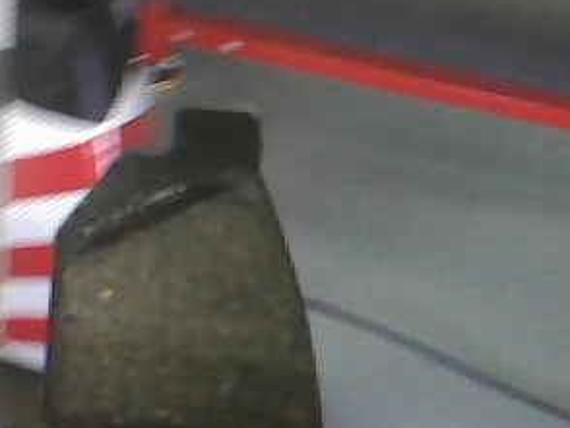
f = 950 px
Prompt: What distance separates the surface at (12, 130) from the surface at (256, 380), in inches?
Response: ~33 in

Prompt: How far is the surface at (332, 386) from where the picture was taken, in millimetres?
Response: ~1253 mm

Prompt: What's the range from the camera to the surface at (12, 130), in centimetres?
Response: ~92 cm

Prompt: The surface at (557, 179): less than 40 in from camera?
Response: no

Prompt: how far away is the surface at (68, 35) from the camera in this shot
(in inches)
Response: ~32 in

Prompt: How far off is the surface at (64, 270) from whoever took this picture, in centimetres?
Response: ~13 cm

